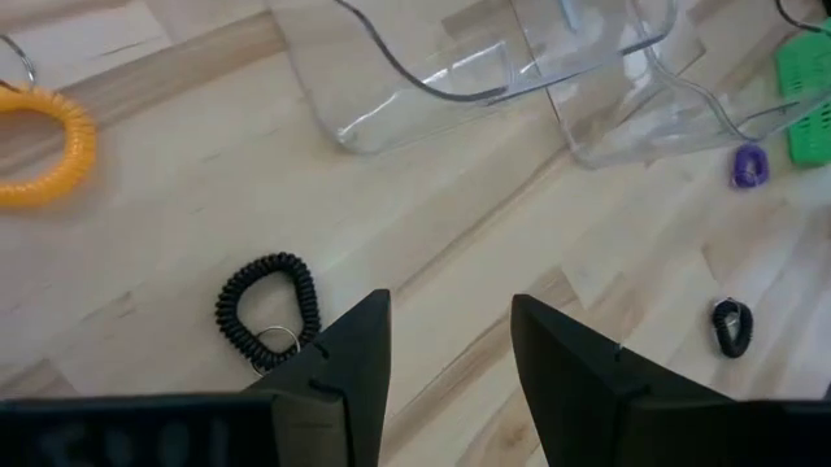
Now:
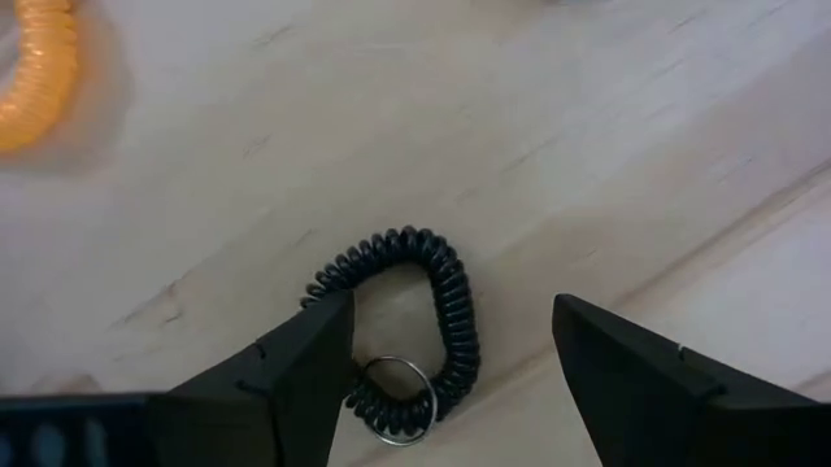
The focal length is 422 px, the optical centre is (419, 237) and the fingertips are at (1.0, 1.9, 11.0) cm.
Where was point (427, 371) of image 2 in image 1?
[295, 334]
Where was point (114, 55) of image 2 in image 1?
[117, 158]
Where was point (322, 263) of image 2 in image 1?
[231, 273]
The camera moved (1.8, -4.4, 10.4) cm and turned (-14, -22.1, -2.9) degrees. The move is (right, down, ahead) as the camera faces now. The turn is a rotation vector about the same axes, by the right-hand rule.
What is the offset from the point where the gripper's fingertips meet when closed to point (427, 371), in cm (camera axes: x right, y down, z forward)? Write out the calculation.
Match in image 1: (295, 334)
Lens distortion: small
Without the rotation = (295, 334) rotated by (14, 22.1, 2.9) degrees = (461, 225)
Parallax in y = 225 − 371 = -146 px
Pixels from centre = 225 − 237 = -12 px
Depth = (focal length × move down − pixels from centre × move ahead) ÷ parallax = (422 × (-4.4) − (-12) × 10.4) ÷ (-146) = (-1856.8 − (-124.8)) ÷ (-146) = -1732 ÷ (-146) = 11.9 cm
Right of the camera = (x − centre x) × depth ÷ focal length = (427 − 419) × 11.9 ÷ 422 = 0.2 cm
Down from the camera = (y − centre y) × depth ÷ focal length = (371 − 237) × 11.9 ÷ 422 = 3.8 cm
Offset = (right, down, depth) − fingertips = (0.2, 3.8, 11.9) − (1.0, 1.9, 11.0) = (-0.8, 1.9, 0.9) cm
Between the fingers? no
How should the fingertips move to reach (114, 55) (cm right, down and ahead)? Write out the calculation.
Match in image 1: (117, 158)
Lens distortion: small
Without the rotation = (117, 158) rotated by (14, 22.1, 2.9) degrees = (312, 57)
Parallax in x = 312 − 114 = 198 px
Pixels from centre = 312 − 419 = -107 px
Depth = (focal length × move right − pixels from centre × move ahead) ÷ parallax = (422 × 1.8 − (-107) × 10.4) ÷ 198 = (759.6 − (-1112.8)) ÷ 198 = 1872.4 ÷ 198 = 9.5 cm
Right of the camera ≈ -6.9 cm
Down from the camera ≈ -4.2 cm
Offset = (right, down, depth) − fingertips = (-6.9, -4.2, 9.5) − (1.0, 1.9, 11.0) = (-7.9, -6.1, -1.5) cm
Between the fingers? no
